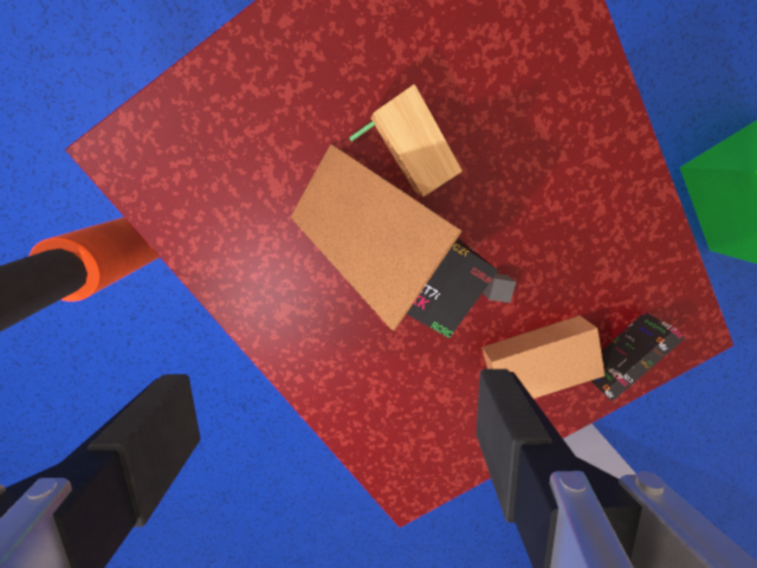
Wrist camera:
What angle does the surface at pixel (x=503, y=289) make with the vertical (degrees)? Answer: 90 deg.
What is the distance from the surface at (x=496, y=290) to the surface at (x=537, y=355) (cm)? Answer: 12.1cm.
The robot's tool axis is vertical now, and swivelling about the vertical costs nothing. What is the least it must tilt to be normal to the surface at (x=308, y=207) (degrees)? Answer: 56 deg.
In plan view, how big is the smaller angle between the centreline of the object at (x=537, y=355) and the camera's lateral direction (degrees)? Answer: 18 deg.
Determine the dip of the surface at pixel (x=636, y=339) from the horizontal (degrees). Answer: 90 deg.
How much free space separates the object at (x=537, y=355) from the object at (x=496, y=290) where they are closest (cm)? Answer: 7.6cm.
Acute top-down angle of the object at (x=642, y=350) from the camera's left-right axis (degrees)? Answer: 49 deg.
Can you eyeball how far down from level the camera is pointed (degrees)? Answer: 71 deg.
